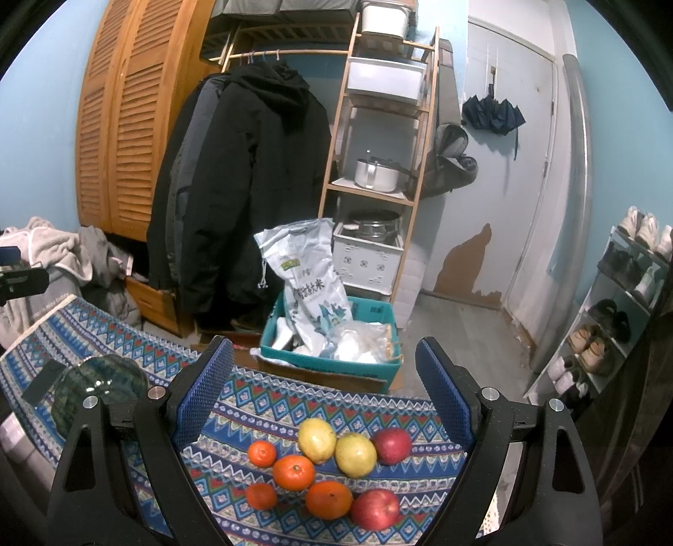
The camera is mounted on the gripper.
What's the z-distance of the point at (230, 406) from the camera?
Approx. 40.5 centimetres
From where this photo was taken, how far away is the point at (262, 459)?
Approx. 30.8 centimetres
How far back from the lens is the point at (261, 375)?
Approx. 47.6 centimetres
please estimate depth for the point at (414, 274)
Approx. 116.0 centimetres
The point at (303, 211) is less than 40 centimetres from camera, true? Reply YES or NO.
NO
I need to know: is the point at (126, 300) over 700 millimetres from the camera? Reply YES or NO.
YES
